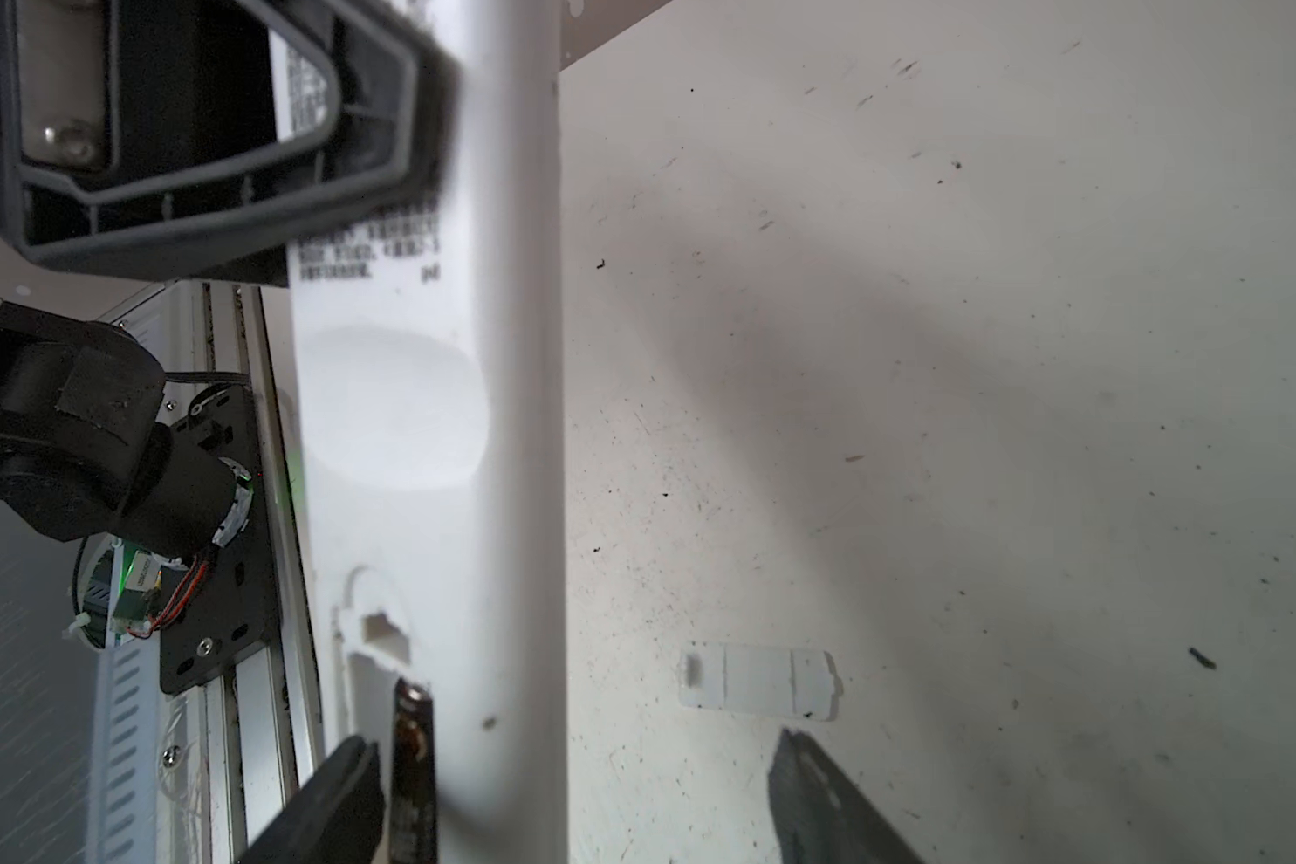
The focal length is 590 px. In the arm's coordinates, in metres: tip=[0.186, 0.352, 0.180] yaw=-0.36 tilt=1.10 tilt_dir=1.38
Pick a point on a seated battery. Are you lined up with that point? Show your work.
Seated battery: pixel (412, 818)
Where the gripper would land, going straight down: (570, 762)
Gap right in the picture ≈ -0.024 m
Gap up in the picture ≈ -0.008 m
Picture right, in the arm's axes = (cos(yaw), sin(yaw)) = (cos(-0.36), sin(-0.36)) = (0.936, -0.352)
Picture up, in the arm's axes = (-sin(yaw), cos(yaw)) = (0.352, 0.936)
Move = gap right × picture right + gap up × picture up = -0.024 × (0.936, -0.352) + (-0.008) × (0.352, 0.936) = (-0.025, 0.001) m
New position = tip + move = (0.186, 0.352) + (-0.025, 0.001) = (0.161, 0.353) m
Length of the move = √((-0.025)² + 0.001²) = 0.025 m
Lined up (within 0.02 m)? 0.025 ≥ 0.02, so no
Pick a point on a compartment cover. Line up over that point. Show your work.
Compartment cover: pixel (757, 682)
Where the gripper would land, going straight down: (570, 762)
Gap right in the picture ≈ 0.027 m
Gap up in the picture ≈ 0.043 m
Picture right, in the arm's axes = (cos(yaw), sin(yaw)) = (cos(-0.36), sin(-0.36)) = (0.936, -0.352)
Picture up, in the arm's axes = (-sin(yaw), cos(yaw)) = (0.352, 0.936)
Move = gap right × picture right + gap up × picture up = 0.027 × (0.936, -0.352) + 0.043 × (0.352, 0.936) = (0.040, 0.031) m
New position = tip + move = (0.186, 0.352) + (0.040, 0.031) = (0.226, 0.383) m
Length of the move = √(0.040² + 0.031²) = 0.051 m
Already lined up (within 0.02 m)? 0.051 ≥ 0.02, so no
